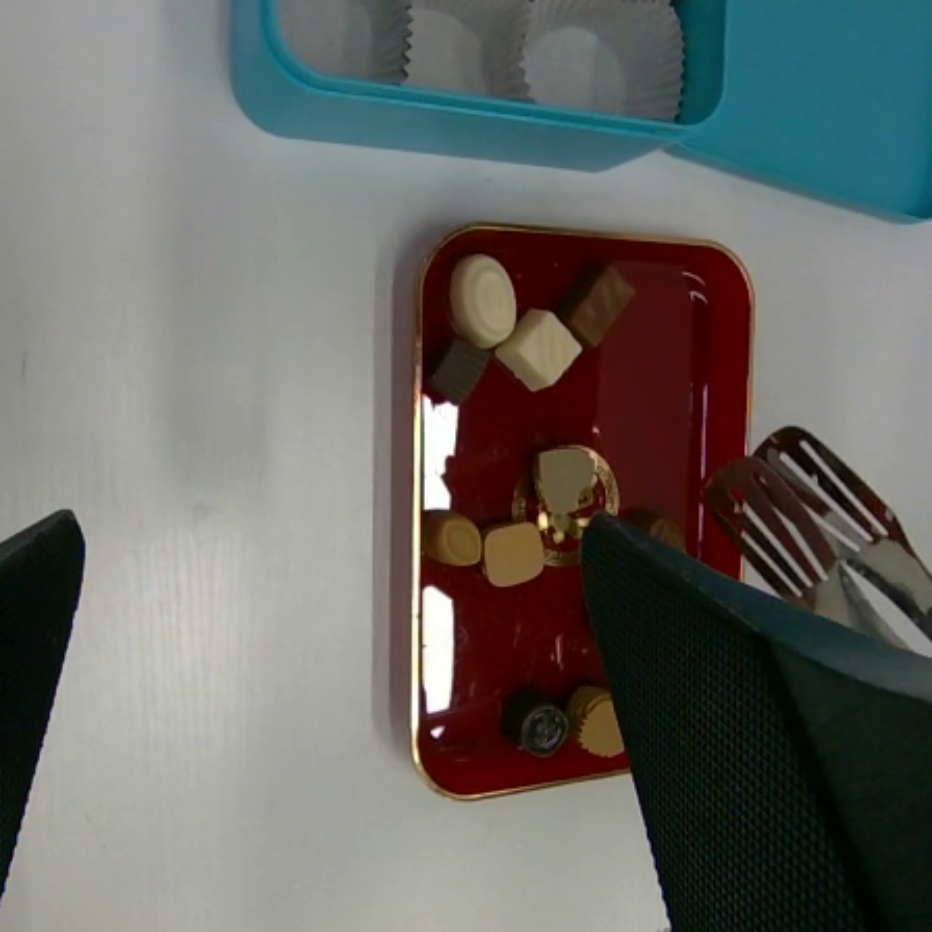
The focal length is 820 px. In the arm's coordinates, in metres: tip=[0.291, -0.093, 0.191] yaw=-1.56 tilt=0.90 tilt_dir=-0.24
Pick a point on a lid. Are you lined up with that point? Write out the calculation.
Lid: pixel (853, 28)
Spot straight below the gripper: (198, 477)
Gap right in the image ≈ 0.322 m
Gap up in the image ≈ 0.220 m
Image right, in the arm's axes = (cos(yaw), sin(yaw)) = (cos(-1.56), sin(-1.56)) = (0.011, -1.000)
Image up, in the arm's axes = (-sin(yaw), cos(yaw)) = (1.000, 0.011)
Move = gap right · image right + gap up · image up = 0.322 · (0.011, -1.000) + 0.220 · (1.000, 0.011) = (0.224, -0.320) m
Goal = tip + move = (0.291, -0.093) + (0.224, -0.320) = (0.515, -0.413) m
Distance to move = √(0.224² + (-0.320)²) = 0.391 m
Lined up (within 0.02 m)? 0.391 ≥ 0.02, so no
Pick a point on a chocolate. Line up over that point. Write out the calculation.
Chocolate: pixel (600, 298)
Spot straight below the gripper: (198, 477)
Gap right in the image ≈ 0.168 m
Gap up in the image ≈ 0.075 m
Image right, in the arm's axes = (cos(yaw), sin(yaw)) = (cos(-1.56), sin(-1.56)) = (0.011, -1.000)
Image up, in the arm's axes = (-sin(yaw), cos(yaw)) = (1.000, 0.011)
Move = gap right · image right + gap up · image up = 0.168 · (0.011, -1.000) + 0.075 · (1.000, 0.011) = (0.077, -0.167) m
Goal = tip + move = (0.291, -0.093) + (0.077, -0.167) = (0.368, -0.260) m
Distance to move = √(0.077² + (-0.167)²) = 0.184 m
Lined up before the move (within 0.02 m)? 0.184 ≥ 0.02, so no
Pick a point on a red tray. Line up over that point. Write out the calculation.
Red tray: pixel (654, 400)
Spot straight below the gripper: (198, 477)
Gap right in the image ≈ 0.209 m
Gap up in the image ≈ 0.033 m
Image right, in the arm's axes = (cos(yaw), sin(yaw)) = (cos(-1.56), sin(-1.56)) = (0.011, -1.000)
Image up, in the arm's axes = (-sin(yaw), cos(yaw)) = (1.000, 0.011)
Move = gap right · image right + gap up · image up = 0.209 · (0.011, -1.000) + 0.033 · (1.000, 0.011) = (0.035, -0.209) m
Goal = tip + move = (0.291, -0.093) + (0.035, -0.209) = (0.326, -0.302) m
Distance to move = √(0.035² + (-0.209)²) = 0.212 m
Lined up before the move (within 0.02 m)? 0.212 ≥ 0.02, so no
